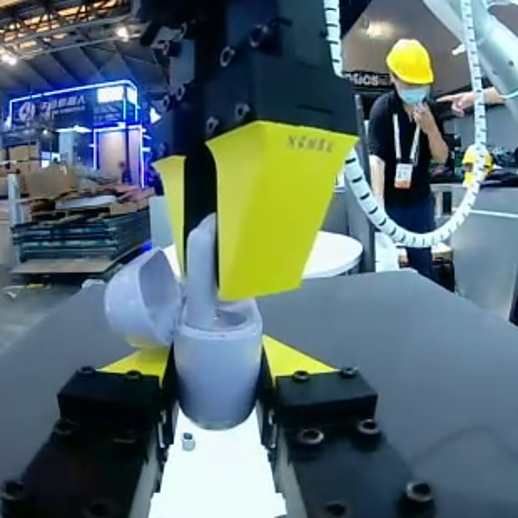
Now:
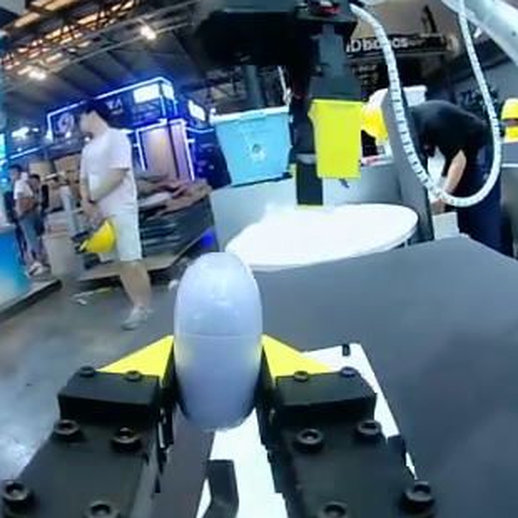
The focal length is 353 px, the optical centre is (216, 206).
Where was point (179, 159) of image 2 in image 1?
[132, 165]
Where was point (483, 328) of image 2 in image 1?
[434, 371]
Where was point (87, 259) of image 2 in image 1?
[24, 252]
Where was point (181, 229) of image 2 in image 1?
[121, 235]
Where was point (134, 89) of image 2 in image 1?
[99, 88]
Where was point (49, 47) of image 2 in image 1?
[25, 33]
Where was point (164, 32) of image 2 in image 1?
[139, 37]
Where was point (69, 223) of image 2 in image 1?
[11, 212]
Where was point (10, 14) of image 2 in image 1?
out of view
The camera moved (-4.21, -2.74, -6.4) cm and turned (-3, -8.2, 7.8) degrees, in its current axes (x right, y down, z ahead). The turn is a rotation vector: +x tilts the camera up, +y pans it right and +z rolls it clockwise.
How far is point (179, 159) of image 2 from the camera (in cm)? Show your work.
Same point in image 1: (132, 165)
Lens distortion: small
Corrected for the turn = (132, 165) rotated by (3, 8.2, -7.8) degrees = (178, 156)
Parallax in y = 156 - 159 = -3 px, too small to triangulate
Depth by eye ≈ 543.0 cm
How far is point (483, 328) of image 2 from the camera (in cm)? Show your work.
Same point in image 1: (434, 371)
Lens distortion: too large to triangulate
Depth by eye ≈ 31.2 cm
